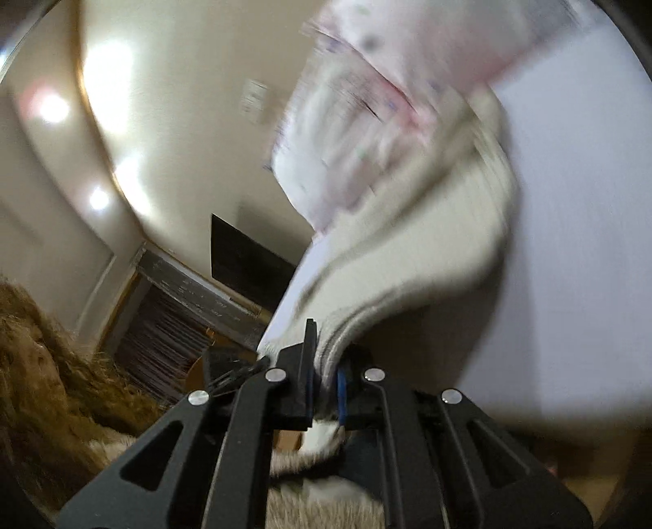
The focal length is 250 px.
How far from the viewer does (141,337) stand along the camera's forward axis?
3.36m

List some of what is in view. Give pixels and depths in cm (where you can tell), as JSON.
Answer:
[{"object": "dark screen", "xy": [249, 256], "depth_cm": 134.7}, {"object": "white table", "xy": [571, 204]}]

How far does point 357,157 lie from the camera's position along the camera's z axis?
52.6 centimetres

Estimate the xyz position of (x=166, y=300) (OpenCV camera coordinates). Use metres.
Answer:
(-2.547, 0.518, 3.409)

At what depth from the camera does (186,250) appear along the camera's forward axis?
253.9 centimetres

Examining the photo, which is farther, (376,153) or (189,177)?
(189,177)

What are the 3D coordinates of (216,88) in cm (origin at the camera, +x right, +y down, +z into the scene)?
(-39.4, -65.1, 66.9)

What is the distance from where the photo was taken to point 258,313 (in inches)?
119.40

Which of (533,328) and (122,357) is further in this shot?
(122,357)

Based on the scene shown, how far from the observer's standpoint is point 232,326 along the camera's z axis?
3240 millimetres

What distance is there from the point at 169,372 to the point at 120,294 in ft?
5.59

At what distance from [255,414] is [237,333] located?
353.5cm

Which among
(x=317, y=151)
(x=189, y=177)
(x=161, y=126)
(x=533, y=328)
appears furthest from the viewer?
(x=189, y=177)

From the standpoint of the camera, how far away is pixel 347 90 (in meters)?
0.43

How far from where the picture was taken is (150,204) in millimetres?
1841

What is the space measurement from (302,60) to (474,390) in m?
0.77

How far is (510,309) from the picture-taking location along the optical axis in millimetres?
113

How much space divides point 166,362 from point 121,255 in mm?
2097
